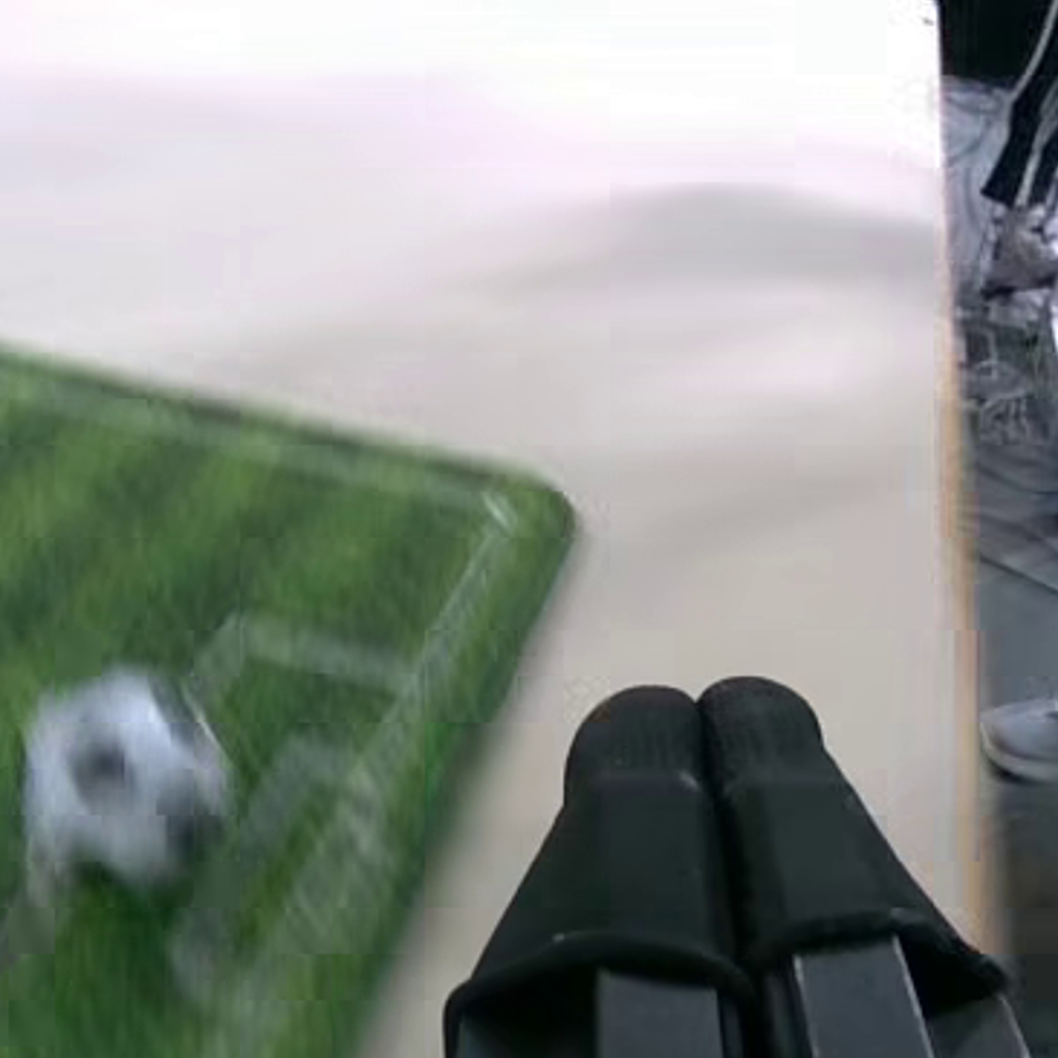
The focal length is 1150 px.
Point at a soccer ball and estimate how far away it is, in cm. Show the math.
Position in the image: (125, 761)
Opposite edges: (27, 779), (229, 779)
Apparent size = 229 − 27 = 202 px
Real size ≈ 2.4 cm
Depth = focal length × real size / apparent size = 1150 × 2.4 / 202 = 13.7 cm
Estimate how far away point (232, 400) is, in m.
0.226
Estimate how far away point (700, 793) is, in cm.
8.1
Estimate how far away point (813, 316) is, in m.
0.287
